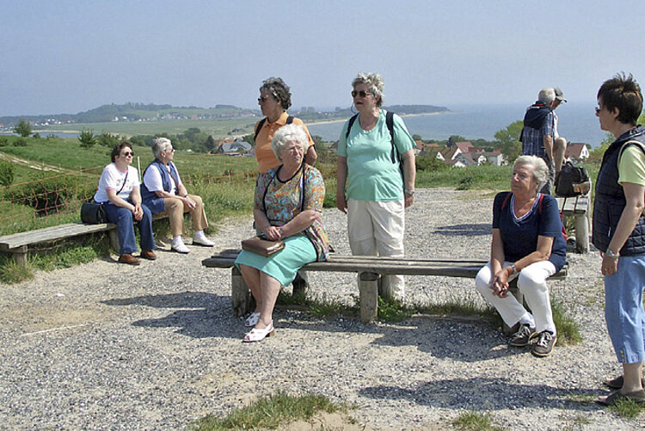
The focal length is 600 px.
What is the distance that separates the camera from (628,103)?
336 cm

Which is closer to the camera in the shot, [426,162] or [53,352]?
[53,352]

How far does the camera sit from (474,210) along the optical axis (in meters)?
11.8

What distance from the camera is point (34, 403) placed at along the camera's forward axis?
3.88 meters

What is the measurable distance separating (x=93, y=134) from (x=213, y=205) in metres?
43.2

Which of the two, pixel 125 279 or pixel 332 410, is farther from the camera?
pixel 125 279

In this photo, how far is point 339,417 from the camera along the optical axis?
3461 millimetres

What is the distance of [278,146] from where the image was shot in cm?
507

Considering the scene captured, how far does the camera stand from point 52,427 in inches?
140

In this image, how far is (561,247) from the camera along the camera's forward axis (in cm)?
443

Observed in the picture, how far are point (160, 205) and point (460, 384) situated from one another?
5.60 meters

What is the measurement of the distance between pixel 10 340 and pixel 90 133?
157 ft

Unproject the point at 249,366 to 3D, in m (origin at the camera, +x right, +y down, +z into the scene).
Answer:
(-0.53, 1.09, 4.31)

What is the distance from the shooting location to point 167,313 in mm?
5695

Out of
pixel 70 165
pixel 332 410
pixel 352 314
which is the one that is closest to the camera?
pixel 332 410

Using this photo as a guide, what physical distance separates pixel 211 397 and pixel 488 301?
7.14 ft

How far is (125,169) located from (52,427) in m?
4.84

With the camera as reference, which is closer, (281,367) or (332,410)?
(332,410)

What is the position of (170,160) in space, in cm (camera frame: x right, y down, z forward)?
(-220, -80, 862)

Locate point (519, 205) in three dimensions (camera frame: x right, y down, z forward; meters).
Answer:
(1.47, -0.08, 4.46)

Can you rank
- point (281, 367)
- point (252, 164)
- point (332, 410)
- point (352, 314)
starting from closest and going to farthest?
point (332, 410) → point (281, 367) → point (352, 314) → point (252, 164)

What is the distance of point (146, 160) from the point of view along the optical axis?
36844 mm

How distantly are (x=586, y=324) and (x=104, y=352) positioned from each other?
3.93m
